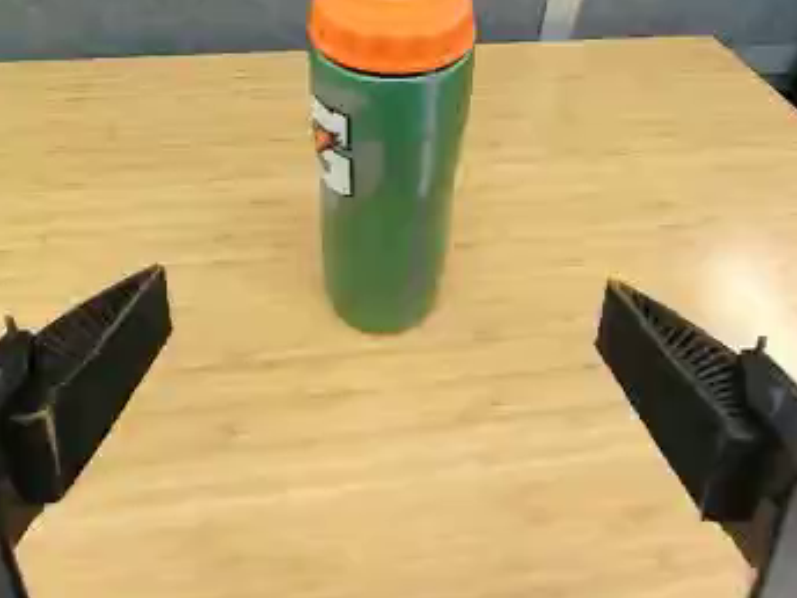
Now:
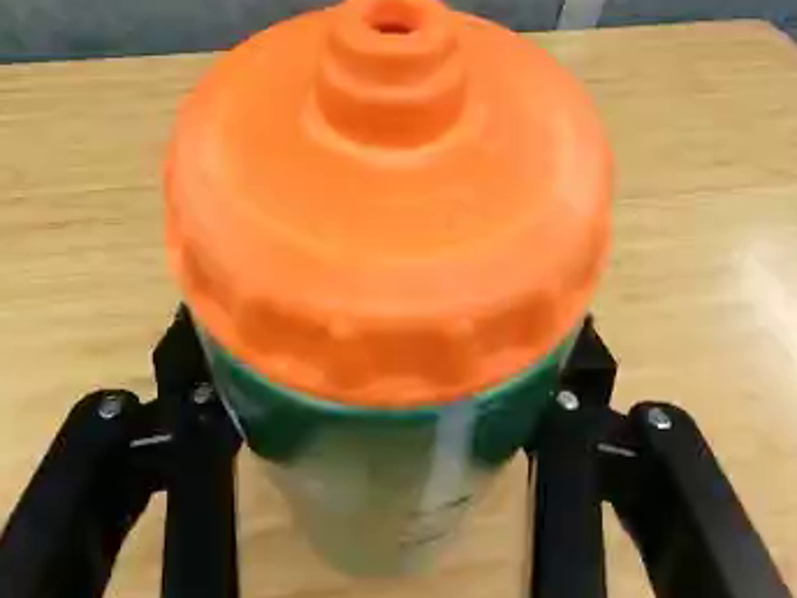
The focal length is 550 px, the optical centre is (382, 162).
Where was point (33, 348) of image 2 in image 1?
[132, 243]
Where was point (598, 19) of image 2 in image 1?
[570, 36]
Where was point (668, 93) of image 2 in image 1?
[626, 87]
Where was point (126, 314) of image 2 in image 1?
[200, 223]
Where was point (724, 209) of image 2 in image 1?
[665, 166]
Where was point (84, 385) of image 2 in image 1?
[172, 266]
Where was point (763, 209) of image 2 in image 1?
[696, 167]
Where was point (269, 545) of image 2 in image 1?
[315, 364]
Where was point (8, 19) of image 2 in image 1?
[94, 22]
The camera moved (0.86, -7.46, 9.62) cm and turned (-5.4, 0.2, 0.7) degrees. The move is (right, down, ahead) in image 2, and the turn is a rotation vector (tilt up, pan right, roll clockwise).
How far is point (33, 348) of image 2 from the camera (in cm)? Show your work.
Match in image 1: (132, 243)
Lens distortion: small
Without the rotation = (132, 243) rotated by (5.4, -0.2, -0.7) degrees = (133, 194)
Disparity in y = 194 - 348 = -154 px
Pixels from centre = 194 - 162 = 32 px
Depth = (focal length * move down - pixels from centre * move ahead) / disparity = (550 * (-7.46) - 32 * 9.62) / (-154) = (-4103 - 307.84) / (-154) = -4410.84 / (-154) = 28.6 cm
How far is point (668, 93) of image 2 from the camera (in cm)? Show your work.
Match in image 1: (626, 87)
Lens distortion: small
Without the rotation = (626, 87) rotated by (5.4, -0.2, -0.7) degrees = (627, 30)
Disparity in y = 30 - 93 = -63 px
Pixels from centre = 30 - 162 = -132 px
Depth = (focal length * move down - pixels from centre * move ahead) / disparity = (550 * (-7.46) - (-132) * 9.62) / (-63) = (-4103 - (-1269.84)) / (-63) = -2833.16 / (-63) = 45.0 cm
